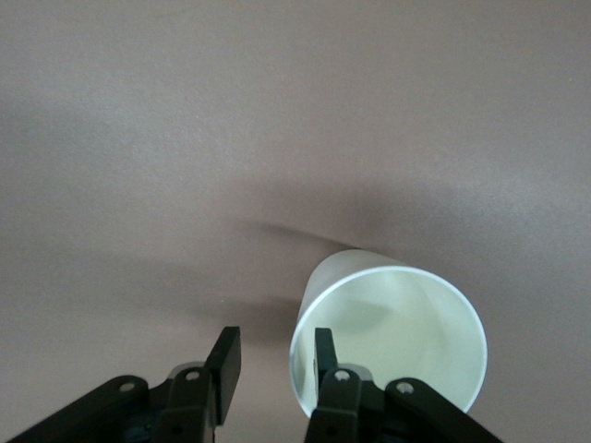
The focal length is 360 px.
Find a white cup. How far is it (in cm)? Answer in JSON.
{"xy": [401, 323], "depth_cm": 21.1}
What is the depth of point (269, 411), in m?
0.229
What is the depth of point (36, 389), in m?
0.219
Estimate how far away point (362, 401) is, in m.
0.110
